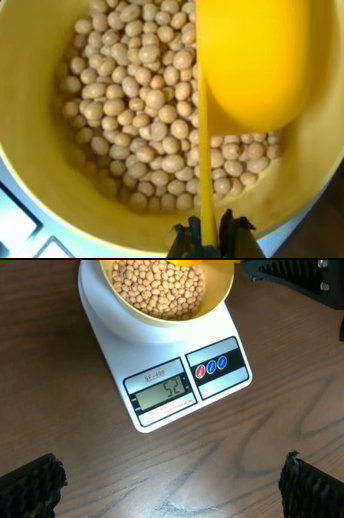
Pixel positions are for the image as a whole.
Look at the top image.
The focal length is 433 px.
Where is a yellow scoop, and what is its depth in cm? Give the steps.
Location: (253, 28)
Edge pixels: (199, 81), (307, 81)
Apparent span = 307 - 199 = 108 px
True span ≈ 2.8 cm
Distance from the camera = focal length · true span / apparent span = 433 · 2.8 / 108 = 11.2 cm
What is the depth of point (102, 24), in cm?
16.9
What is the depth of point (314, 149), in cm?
14.3
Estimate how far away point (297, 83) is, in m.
0.112
